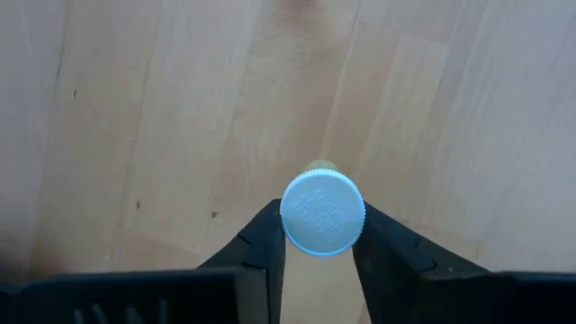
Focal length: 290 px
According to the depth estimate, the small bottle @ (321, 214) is eight centimetres from the camera.
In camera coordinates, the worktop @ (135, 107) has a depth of thirteen centimetres.
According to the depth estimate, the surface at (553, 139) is thirteen centimetres from the camera.
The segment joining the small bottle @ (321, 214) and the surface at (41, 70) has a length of fourteen centimetres.
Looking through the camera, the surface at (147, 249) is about fourteen centimetres away.
